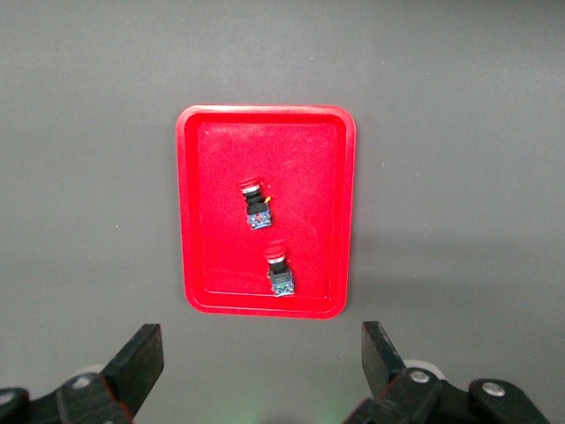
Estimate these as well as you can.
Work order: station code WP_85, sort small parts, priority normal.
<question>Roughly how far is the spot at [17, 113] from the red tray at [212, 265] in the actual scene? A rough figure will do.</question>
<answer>399 mm</answer>
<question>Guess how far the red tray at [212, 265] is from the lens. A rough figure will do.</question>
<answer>579 mm</answer>
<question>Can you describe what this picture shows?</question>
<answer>Two small objects with red tops, dark middles and pale blue patterned bottoms lie in a red tray on a grey surface, with black gripper fingers at the lower edge.</answer>
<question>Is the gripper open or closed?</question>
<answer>The gripper is open.</answer>
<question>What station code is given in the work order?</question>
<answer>WP_85</answer>
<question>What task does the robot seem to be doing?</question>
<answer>It seems to be about to pick up small items from a container, or to have just put them there.</answer>
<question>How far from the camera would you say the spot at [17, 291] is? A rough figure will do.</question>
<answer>621 mm</answer>
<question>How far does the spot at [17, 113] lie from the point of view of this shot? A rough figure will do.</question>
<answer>549 mm</answer>
